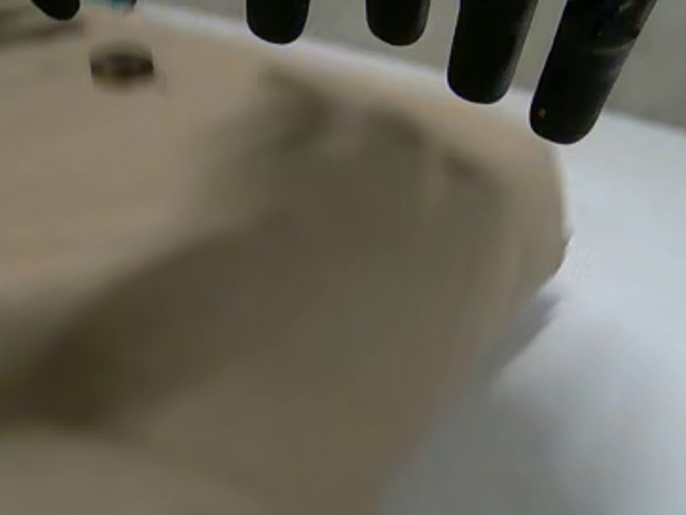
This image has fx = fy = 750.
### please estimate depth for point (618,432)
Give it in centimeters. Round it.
Roughly 21 cm.

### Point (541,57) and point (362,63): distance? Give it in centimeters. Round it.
Roughly 14 cm.

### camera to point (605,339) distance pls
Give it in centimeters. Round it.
Roughly 26 cm.

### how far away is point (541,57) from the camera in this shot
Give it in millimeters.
Roughly 613 mm.

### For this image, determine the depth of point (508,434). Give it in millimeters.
Roughly 202 mm.

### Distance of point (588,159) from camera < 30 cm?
No.

